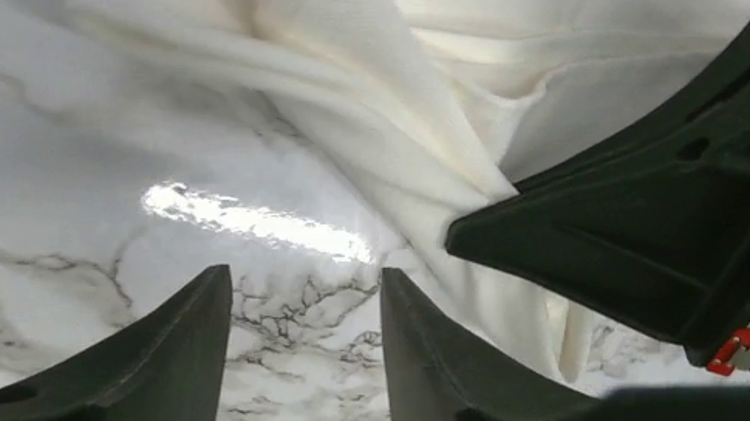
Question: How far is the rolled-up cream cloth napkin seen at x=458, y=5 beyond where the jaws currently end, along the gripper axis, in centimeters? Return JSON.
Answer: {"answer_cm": 9.3}

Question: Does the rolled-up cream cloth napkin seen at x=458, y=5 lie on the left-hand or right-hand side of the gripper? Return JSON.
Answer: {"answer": "right"}

